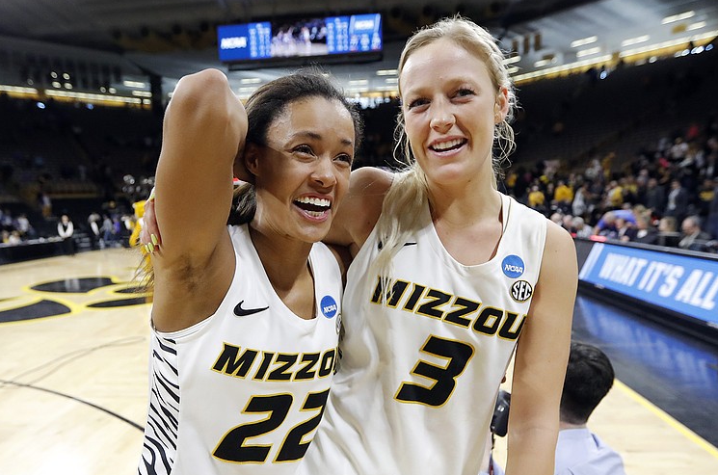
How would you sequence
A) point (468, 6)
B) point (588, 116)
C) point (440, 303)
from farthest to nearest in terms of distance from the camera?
point (588, 116) > point (468, 6) > point (440, 303)

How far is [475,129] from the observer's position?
1.15m

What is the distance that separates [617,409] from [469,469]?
275 cm

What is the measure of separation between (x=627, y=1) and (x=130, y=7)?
41.2ft

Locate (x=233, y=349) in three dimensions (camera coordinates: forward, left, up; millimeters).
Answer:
(1000, 249, -222)

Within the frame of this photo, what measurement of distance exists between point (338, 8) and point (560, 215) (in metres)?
7.68

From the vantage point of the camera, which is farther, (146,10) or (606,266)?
(146,10)

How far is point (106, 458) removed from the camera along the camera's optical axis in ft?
9.48

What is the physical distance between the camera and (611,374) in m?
1.87

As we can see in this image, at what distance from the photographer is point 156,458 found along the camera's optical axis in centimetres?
113

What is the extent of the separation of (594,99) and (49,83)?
19844mm

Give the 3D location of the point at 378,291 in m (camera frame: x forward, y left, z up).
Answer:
(1.22, -0.05, -0.13)

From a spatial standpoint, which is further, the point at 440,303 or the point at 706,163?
the point at 706,163

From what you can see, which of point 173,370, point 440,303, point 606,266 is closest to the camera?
point 173,370

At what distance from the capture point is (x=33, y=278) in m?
9.23

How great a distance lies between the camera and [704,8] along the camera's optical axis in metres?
13.3

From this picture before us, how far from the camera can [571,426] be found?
181 cm

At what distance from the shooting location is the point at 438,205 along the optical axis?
1.31 meters

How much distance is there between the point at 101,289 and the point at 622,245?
24.9ft

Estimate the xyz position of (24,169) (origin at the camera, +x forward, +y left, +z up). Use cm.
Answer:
(1813, 1209, 247)

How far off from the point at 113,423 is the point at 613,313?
5.16 m

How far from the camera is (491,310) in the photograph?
1179 millimetres

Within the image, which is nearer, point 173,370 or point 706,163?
point 173,370
